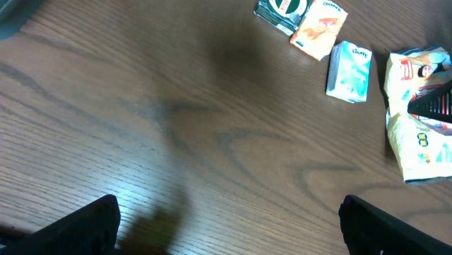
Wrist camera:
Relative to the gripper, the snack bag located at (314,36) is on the right.
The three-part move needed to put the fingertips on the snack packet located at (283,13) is 3 in right, 3 in up and 10 in forward.
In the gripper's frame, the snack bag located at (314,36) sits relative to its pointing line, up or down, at 2 in up.
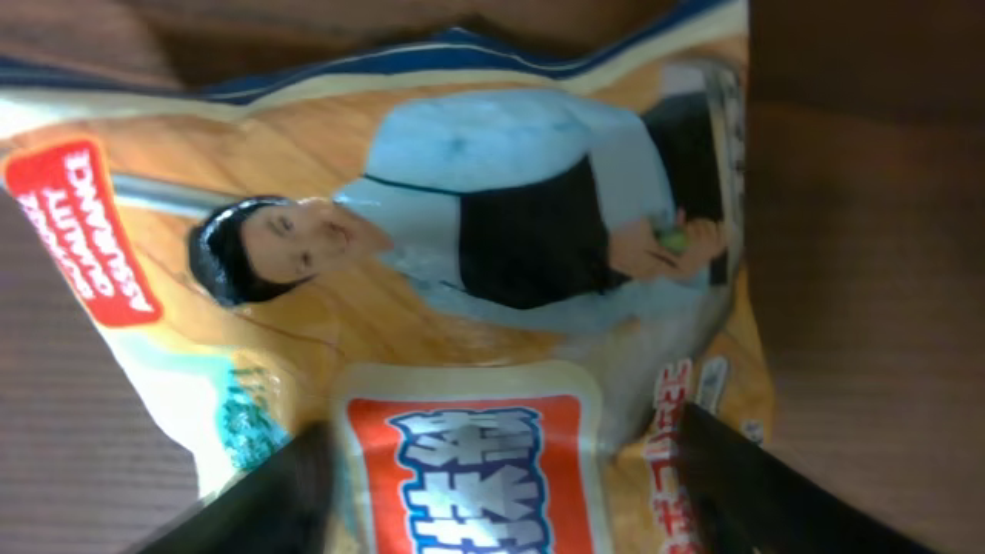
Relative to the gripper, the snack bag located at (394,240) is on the left.
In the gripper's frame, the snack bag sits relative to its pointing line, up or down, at 2 in up.
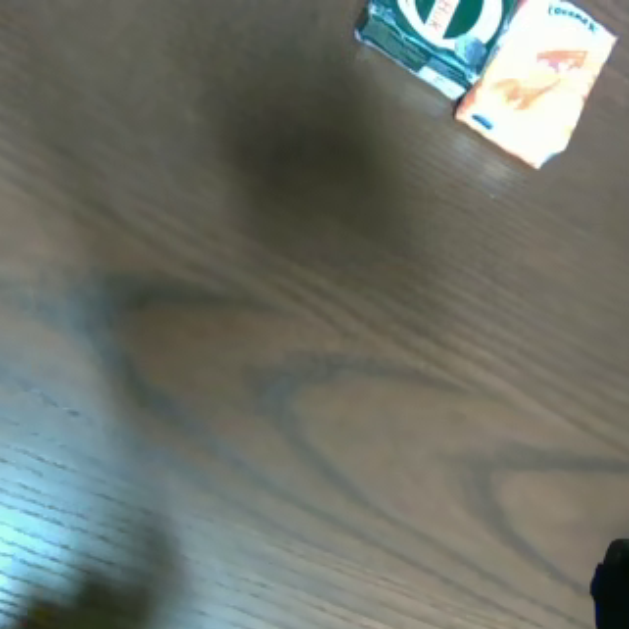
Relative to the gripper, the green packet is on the right.
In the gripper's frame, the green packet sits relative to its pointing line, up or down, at 3 in up.
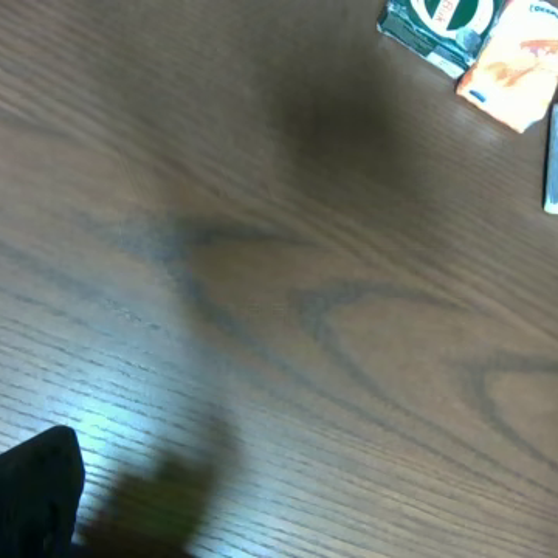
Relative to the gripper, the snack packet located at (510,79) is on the right.
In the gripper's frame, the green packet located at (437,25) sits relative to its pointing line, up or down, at 3 in up.
